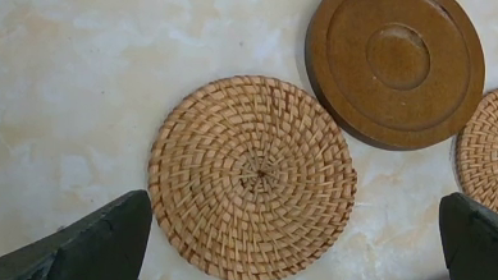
How far should the hand move laterally to line up with the woven straw-coloured round coaster @ [252, 178]? In millimeters, please. Answer in JSON. Positive means right. Answer: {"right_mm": -22}
Measured only along the gripper's pointing direction, how far away from the fingertips is the woven straw-coloured round coaster @ [252, 178]? In millimeters, please. Answer in JSON. Answer: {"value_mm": 69}
How far is the dark wooden coaster @ [394, 58] from my fingertips? In millimeters, please. Answer in JSON. Answer: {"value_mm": 166}
